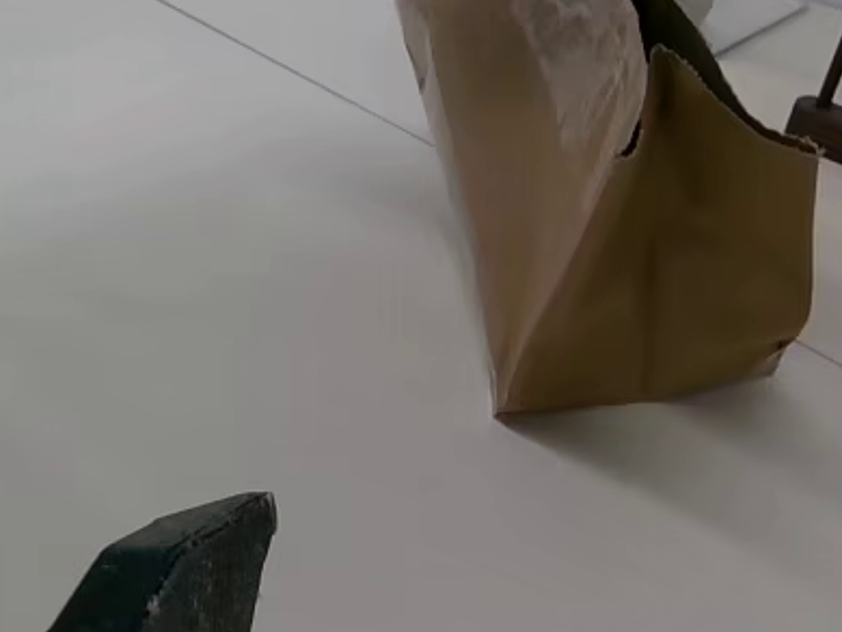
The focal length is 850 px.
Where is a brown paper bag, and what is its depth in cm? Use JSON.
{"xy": [640, 251], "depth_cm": 23.5}
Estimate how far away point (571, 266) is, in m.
0.232
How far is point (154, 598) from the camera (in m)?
0.070
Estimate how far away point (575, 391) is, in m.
0.273
